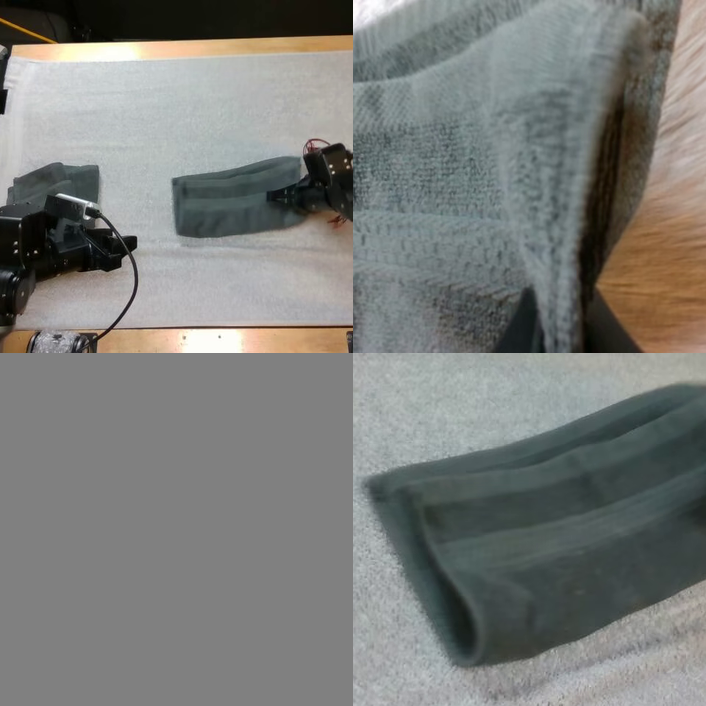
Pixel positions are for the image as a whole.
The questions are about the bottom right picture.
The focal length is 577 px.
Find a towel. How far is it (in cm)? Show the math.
Position in the image: (581, 552)
Opposite edges: (557, 427), (626, 615)
Span in the image = sqrt((626 - 557)^2 + (615 - 427)^2) = 200 px
Actual span ≈ 12.9 cm
Depth = focal length * actual span / span in the image = 577 * 12.9 / 200 = 37.2 cm
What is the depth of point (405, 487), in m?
0.305
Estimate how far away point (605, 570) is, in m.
0.361
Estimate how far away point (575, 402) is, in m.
0.393
